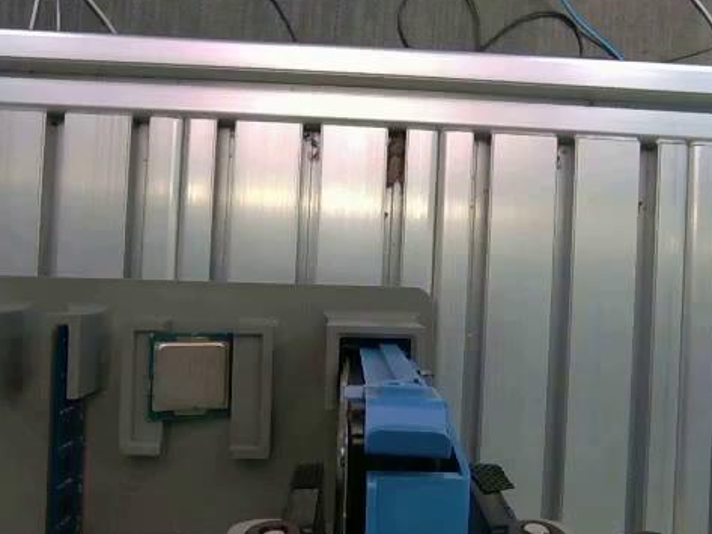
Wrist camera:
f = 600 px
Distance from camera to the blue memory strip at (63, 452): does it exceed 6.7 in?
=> yep
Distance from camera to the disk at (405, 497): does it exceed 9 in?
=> nope
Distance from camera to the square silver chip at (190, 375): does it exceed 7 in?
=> yep
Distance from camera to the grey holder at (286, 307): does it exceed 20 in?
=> nope
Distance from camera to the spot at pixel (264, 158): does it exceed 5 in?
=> yep
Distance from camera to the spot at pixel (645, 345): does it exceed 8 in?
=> yep
